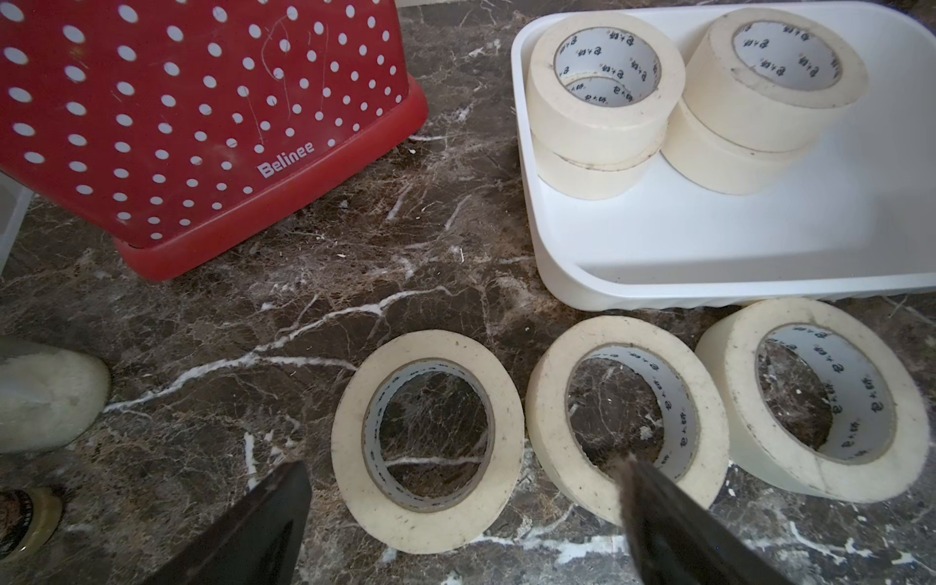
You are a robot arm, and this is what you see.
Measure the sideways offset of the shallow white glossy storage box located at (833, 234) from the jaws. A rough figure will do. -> 32 cm to the right
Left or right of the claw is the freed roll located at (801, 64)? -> Right
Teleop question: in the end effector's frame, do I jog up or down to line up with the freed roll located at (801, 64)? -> Up
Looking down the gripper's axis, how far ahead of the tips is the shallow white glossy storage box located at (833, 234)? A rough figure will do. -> Around 21 cm
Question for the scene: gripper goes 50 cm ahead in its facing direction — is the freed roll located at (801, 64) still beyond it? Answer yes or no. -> No
